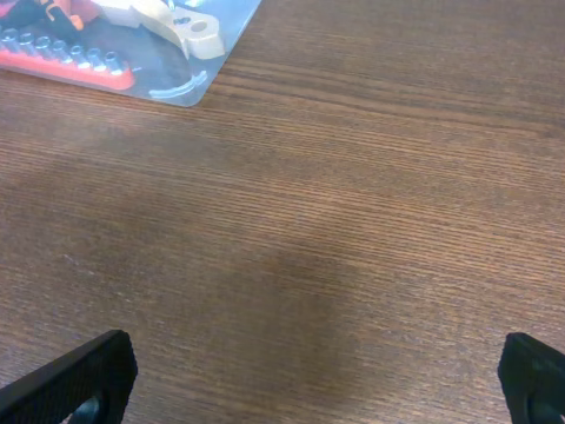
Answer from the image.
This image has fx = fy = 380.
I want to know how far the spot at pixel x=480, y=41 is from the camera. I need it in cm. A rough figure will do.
roughly 26 cm
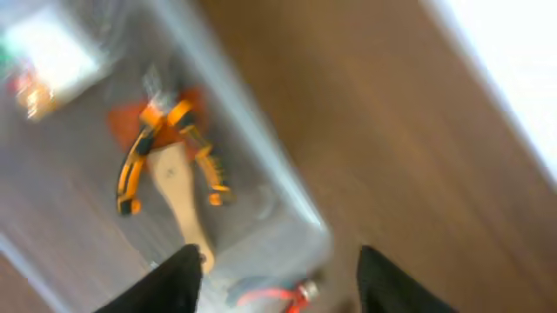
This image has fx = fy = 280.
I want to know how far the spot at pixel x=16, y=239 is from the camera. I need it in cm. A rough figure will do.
roughly 29 cm
